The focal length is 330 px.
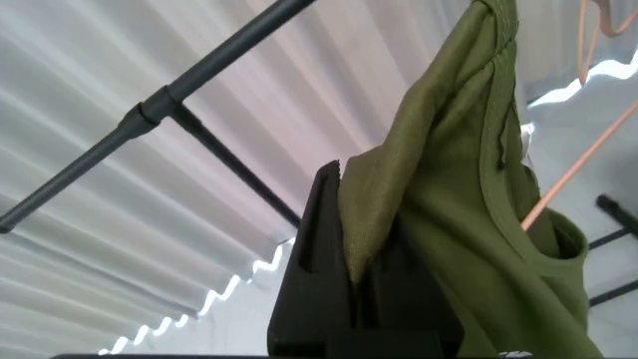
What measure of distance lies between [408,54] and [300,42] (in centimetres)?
39.1

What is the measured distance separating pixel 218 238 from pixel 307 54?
94.4cm

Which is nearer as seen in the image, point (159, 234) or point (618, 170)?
point (618, 170)

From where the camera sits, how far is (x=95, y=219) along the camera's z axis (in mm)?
1304

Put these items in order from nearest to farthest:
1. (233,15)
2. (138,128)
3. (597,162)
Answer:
(138,128) → (233,15) → (597,162)

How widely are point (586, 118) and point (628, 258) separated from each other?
609 millimetres

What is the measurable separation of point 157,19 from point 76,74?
1.024ft

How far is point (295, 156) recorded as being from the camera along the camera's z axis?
1370mm

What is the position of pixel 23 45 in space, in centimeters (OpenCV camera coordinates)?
(-85.1, -39.0, 90.5)

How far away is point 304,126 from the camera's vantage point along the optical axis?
1283 mm

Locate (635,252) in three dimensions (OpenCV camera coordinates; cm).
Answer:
(94.4, 21.5, 95.4)

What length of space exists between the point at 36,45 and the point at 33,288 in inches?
45.34

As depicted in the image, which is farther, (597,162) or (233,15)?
(597,162)

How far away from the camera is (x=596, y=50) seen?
1.264 meters

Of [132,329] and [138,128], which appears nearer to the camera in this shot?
[138,128]

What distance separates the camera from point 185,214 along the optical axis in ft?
4.594

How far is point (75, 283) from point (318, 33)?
1556 millimetres

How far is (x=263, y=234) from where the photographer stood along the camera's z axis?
5.237 feet

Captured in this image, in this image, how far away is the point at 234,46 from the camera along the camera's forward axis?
0.399 metres

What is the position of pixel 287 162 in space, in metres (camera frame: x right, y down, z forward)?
(-0.135, -0.081, 1.377)

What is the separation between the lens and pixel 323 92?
120.4cm

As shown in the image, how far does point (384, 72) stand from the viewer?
1.185 metres

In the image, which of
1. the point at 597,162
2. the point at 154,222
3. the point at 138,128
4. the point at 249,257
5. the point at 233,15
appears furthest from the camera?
the point at 249,257
